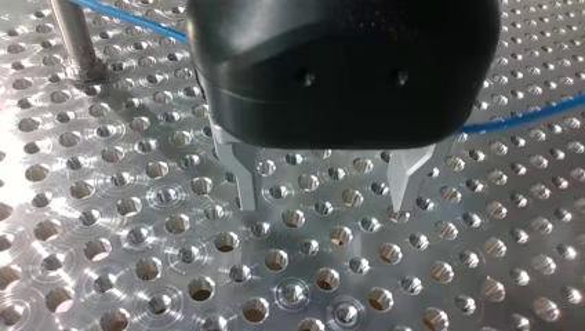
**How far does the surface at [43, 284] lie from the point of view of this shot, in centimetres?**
Approximately 14.0cm.

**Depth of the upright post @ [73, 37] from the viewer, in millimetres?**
About 185mm from the camera.

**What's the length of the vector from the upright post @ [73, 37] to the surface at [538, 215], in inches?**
8.6in or so.

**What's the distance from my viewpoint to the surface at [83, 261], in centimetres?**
Somewhere near 14.7cm.

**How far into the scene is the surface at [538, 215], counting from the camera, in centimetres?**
Roughly 18.5cm.

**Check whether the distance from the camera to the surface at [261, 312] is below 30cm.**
Yes.

